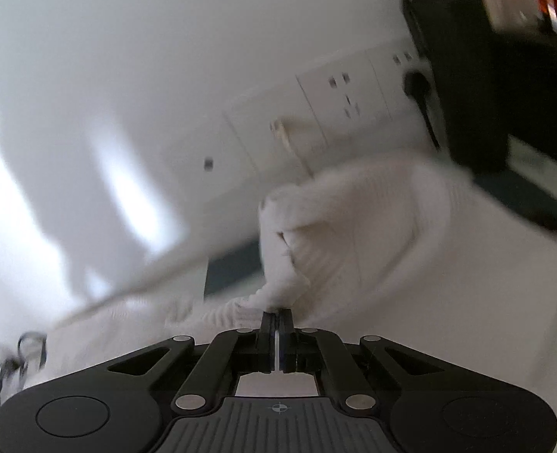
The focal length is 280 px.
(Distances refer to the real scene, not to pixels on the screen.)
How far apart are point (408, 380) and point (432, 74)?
309 millimetres

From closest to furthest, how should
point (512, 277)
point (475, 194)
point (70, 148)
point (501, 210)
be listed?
point (512, 277)
point (501, 210)
point (475, 194)
point (70, 148)

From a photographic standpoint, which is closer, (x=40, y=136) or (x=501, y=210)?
(x=501, y=210)

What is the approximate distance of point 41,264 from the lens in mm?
358

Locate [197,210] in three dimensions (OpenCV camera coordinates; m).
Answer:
(-0.100, -0.020, 0.347)

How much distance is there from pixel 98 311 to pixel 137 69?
35.4cm

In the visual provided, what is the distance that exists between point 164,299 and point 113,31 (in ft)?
1.09

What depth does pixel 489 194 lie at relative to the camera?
0.24 m

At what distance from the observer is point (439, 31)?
0.19 metres

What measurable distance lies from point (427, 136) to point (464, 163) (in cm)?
6.7

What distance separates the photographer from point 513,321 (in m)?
0.14

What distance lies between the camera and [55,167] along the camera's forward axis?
289mm

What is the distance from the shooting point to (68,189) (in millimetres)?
308

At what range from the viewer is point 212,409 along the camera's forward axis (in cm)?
5.1

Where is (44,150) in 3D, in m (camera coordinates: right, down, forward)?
(-0.304, -0.107, 0.274)

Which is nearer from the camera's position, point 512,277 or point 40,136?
point 512,277

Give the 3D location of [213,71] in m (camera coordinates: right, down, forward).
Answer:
(-0.067, -0.166, 0.267)

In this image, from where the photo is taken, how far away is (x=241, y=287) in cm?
30.5

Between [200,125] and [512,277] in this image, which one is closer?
[512,277]

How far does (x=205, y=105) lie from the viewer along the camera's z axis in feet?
0.94

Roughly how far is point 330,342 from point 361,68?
0.30 m

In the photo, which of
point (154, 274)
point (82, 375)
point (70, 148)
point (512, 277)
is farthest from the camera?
point (154, 274)

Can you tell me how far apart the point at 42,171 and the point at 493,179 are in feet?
1.83
